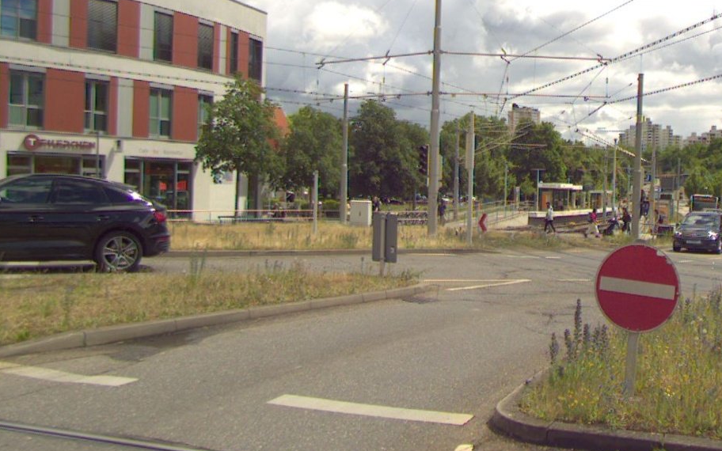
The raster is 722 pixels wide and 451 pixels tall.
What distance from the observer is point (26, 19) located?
39.1 metres

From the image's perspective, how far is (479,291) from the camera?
1298 cm

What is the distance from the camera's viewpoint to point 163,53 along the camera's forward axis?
44.6 metres

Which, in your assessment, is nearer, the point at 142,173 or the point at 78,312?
the point at 78,312

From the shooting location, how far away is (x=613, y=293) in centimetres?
529

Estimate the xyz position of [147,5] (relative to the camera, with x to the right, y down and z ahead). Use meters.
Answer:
(-11.22, -11.34, 43.42)

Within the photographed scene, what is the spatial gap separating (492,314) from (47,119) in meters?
34.4

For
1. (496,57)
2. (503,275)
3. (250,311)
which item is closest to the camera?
(250,311)

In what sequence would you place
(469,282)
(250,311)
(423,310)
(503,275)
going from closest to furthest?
(250,311), (423,310), (469,282), (503,275)

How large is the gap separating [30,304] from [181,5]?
3765 cm

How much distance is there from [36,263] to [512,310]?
826cm

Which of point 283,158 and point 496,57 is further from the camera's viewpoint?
point 283,158

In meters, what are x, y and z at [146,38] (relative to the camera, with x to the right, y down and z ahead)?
(-11.28, -9.68, 43.56)

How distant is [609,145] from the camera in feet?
165

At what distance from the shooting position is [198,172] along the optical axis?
4728 cm

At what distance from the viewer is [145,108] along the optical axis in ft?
144

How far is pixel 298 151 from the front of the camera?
49.8 meters

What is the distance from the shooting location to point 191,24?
4610 centimetres

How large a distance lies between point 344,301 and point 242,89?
34.6m

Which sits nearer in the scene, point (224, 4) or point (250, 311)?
point (250, 311)

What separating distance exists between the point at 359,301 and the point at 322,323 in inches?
61.3

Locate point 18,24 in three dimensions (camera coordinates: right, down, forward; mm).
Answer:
(-15792, -9133, 39063)

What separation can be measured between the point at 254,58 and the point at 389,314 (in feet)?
143
